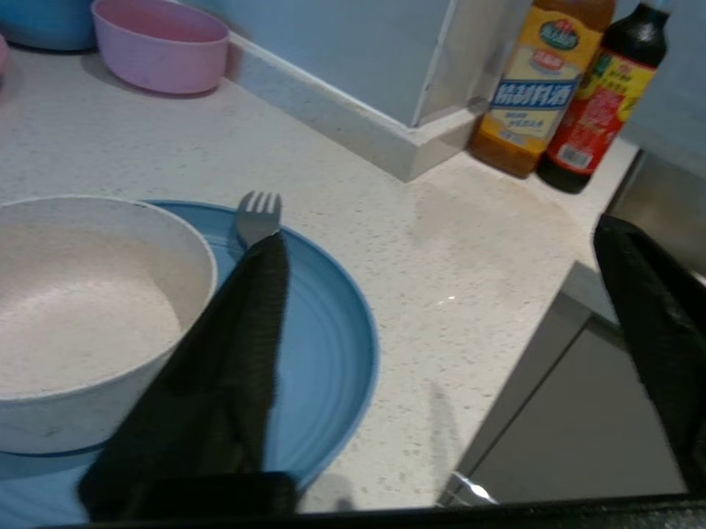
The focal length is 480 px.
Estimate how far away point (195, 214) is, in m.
0.295
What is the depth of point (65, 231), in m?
0.236
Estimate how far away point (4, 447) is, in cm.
17.4
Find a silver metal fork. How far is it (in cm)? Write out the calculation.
Location: (258, 217)
Edge pixels: (234, 219), (280, 222)
Apparent size = sqrt((280 - 234)^2 + (222 - 219)^2) = 46 px
True size ≈ 2.8 cm
Depth = focal length * true size / apparent size = 480 * 2.8 / 46 = 29.2 cm
